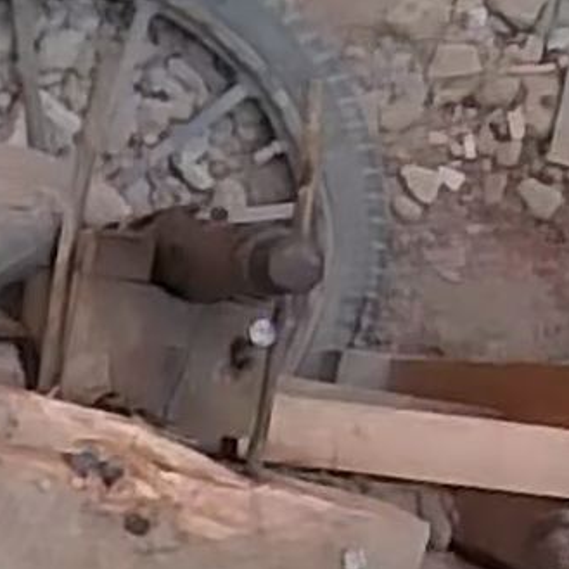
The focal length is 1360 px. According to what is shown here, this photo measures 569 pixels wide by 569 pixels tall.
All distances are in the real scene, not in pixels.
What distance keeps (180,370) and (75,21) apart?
2.505ft

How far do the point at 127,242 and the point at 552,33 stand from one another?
86.5 cm

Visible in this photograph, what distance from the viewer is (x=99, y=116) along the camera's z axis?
1.177 metres

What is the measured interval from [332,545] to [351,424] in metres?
0.107

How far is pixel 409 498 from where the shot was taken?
561mm

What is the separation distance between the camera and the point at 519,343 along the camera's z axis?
1.254 metres

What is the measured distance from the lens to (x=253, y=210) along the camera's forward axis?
1185mm

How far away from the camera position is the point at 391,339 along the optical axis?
1.225 metres

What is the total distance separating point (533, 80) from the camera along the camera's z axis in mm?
1246

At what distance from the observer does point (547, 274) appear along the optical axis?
4.127 ft

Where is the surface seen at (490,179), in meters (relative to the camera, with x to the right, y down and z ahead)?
(0.185, -0.096, 1.242)

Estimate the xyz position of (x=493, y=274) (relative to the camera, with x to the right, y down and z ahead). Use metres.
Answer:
(0.188, -0.010, 1.246)

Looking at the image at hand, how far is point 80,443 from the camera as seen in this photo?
459mm

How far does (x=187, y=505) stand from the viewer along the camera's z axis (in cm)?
46.9

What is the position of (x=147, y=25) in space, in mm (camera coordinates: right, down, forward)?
(-116, -221, 1147)
